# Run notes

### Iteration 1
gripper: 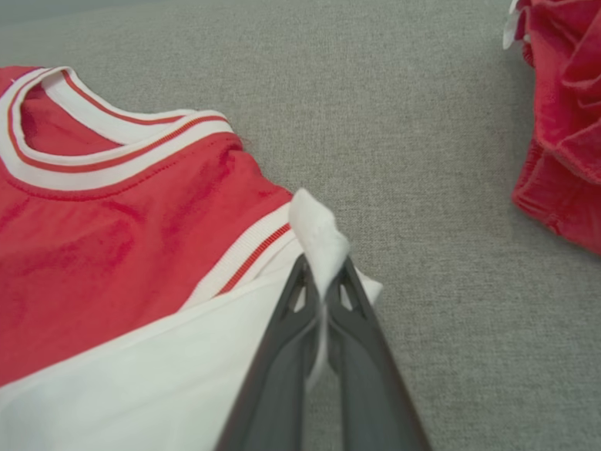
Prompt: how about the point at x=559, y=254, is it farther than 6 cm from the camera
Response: Yes.

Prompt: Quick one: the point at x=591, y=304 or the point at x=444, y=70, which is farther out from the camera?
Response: The point at x=444, y=70.

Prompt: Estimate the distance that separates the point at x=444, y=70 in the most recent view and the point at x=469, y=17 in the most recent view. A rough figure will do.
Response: 6 cm.

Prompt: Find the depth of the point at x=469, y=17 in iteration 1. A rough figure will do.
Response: 23 cm.


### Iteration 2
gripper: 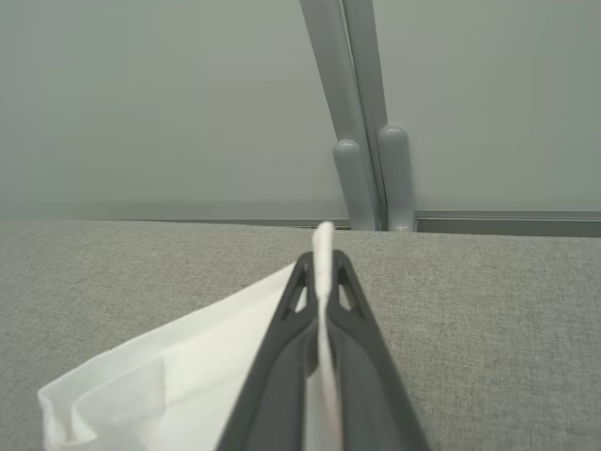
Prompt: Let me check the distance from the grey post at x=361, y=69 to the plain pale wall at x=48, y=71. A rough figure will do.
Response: 45 cm.

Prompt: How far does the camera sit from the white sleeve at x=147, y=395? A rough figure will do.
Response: 18 cm.

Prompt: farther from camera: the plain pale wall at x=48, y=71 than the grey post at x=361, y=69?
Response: Yes.

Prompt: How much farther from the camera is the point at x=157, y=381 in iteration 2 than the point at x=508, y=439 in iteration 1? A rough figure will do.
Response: 7 cm.

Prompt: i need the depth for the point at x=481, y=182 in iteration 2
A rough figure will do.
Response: 48 cm.


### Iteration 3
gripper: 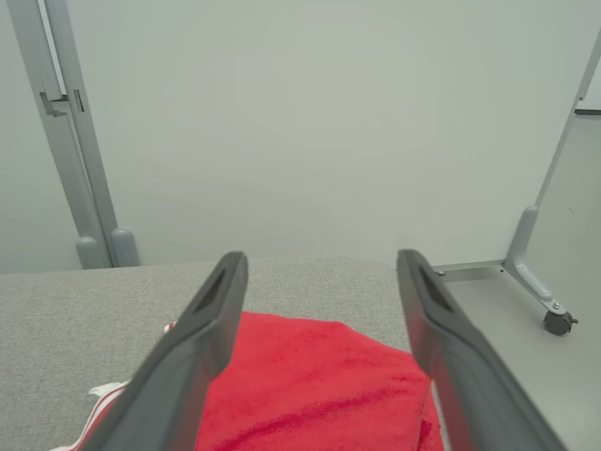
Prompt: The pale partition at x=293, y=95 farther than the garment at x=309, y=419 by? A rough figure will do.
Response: 44 cm.

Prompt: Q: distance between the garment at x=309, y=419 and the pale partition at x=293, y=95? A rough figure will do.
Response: 55 cm.

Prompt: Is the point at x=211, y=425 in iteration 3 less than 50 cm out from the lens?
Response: Yes.


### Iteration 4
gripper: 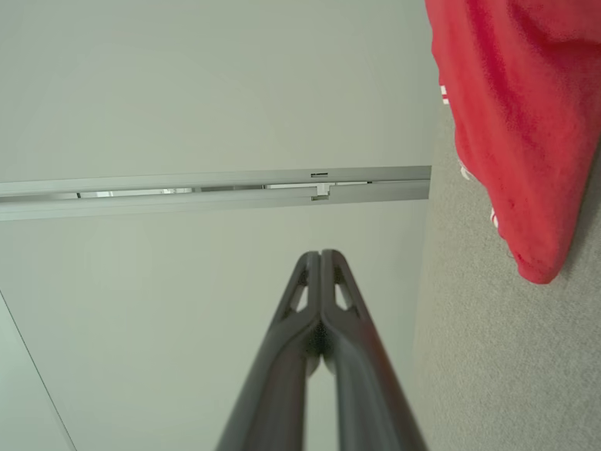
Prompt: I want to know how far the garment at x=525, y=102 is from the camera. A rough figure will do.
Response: 15 cm.

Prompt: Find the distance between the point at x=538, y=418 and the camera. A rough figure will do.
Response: 20 cm.

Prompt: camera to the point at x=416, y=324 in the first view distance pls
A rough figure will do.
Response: 13 cm.

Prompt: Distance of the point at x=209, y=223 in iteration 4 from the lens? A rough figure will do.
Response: 79 cm.

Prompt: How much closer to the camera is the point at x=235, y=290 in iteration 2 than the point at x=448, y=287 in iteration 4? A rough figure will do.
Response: 9 cm.

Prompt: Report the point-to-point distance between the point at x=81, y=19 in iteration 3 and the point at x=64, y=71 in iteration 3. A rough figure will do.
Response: 8 cm.

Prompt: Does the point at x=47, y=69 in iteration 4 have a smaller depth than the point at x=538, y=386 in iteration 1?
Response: No.

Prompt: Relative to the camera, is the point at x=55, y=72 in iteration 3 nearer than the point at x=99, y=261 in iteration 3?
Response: Yes.

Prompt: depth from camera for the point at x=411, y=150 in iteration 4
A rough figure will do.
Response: 74 cm.

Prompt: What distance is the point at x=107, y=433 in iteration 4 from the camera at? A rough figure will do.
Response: 106 cm.

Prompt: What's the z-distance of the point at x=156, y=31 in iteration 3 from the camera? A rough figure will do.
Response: 57 cm.

